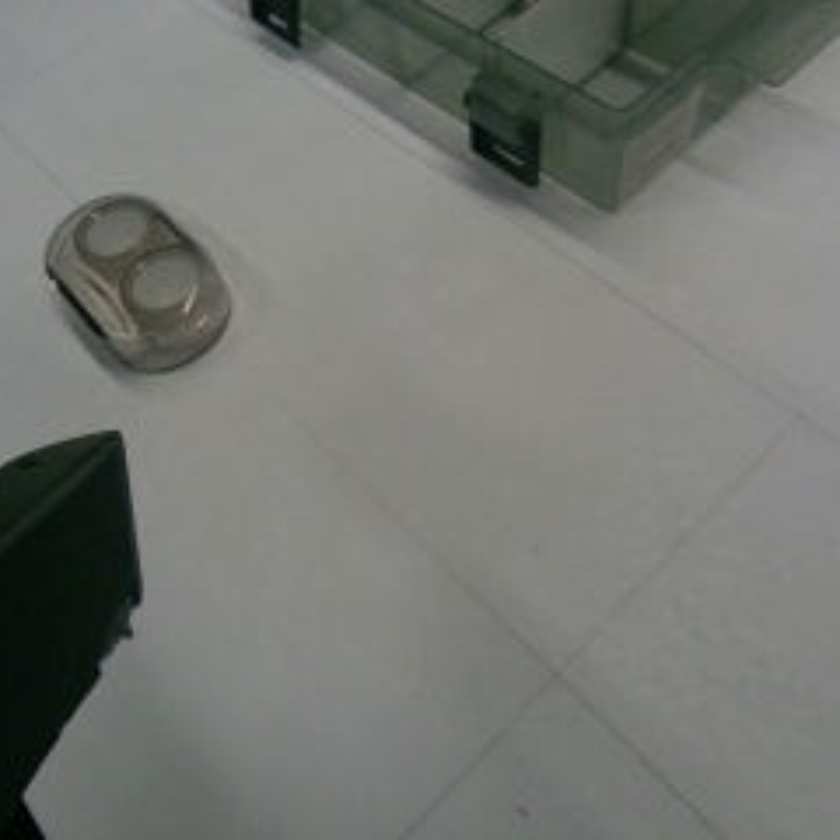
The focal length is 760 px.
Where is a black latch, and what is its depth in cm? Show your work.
Location: (505, 110)
Edges: (504, 82), (504, 169)
Span in pixels = 169 - 82 = 87 px
Real span: about 2.7 cm
Depth = focal length * real span / span in pixels = 760 * 2.7 / 87 = 23.6 cm
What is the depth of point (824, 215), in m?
0.226
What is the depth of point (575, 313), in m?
0.220
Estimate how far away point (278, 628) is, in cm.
18.8
